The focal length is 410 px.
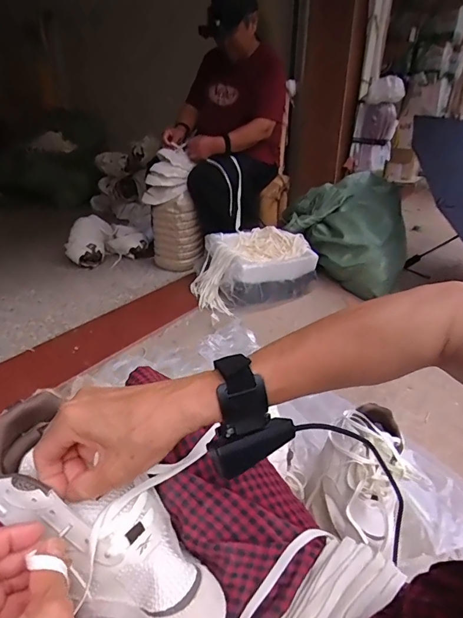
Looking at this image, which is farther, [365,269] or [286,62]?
[286,62]

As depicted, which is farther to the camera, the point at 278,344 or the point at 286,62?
the point at 286,62

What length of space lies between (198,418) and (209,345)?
830 mm

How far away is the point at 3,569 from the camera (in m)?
0.28

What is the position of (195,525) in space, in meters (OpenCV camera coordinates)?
(-0.033, 0.195, 0.366)

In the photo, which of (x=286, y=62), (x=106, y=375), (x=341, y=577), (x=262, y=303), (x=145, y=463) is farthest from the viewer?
(x=286, y=62)

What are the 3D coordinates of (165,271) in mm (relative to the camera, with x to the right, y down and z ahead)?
(-260, -147, 1599)

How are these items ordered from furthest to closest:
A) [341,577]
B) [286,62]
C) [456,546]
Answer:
1. [286,62]
2. [456,546]
3. [341,577]

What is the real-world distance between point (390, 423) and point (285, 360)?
1.782 feet

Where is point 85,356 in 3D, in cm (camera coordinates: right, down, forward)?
(-39.7, 12.9, 111.0)

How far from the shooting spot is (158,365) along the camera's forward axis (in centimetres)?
108.5

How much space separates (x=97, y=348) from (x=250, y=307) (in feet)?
1.65

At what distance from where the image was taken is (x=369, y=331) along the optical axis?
0.31 m

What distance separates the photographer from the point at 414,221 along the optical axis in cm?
249.6

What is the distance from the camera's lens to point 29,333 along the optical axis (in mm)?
1210

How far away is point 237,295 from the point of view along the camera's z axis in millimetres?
1349

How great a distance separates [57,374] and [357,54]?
61.93 inches

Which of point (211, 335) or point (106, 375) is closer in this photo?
point (106, 375)

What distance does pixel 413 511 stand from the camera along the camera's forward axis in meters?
0.78

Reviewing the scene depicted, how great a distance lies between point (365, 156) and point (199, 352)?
127.4 centimetres

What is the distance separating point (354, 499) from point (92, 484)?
529mm

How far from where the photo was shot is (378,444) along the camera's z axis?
2.314ft

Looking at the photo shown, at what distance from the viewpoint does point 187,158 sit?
1.43 meters
